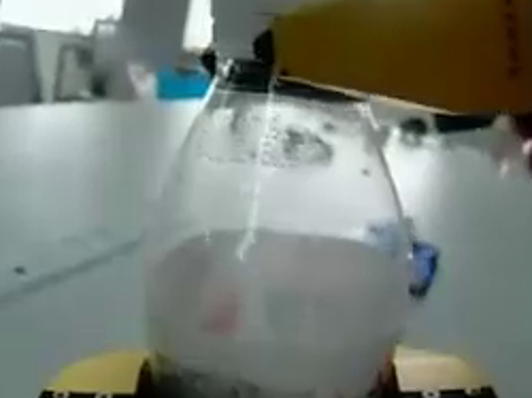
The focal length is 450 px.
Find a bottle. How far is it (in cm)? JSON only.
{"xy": [277, 241], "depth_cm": 7.4}
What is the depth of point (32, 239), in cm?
37.9
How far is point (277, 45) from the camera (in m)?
0.07
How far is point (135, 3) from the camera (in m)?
3.05
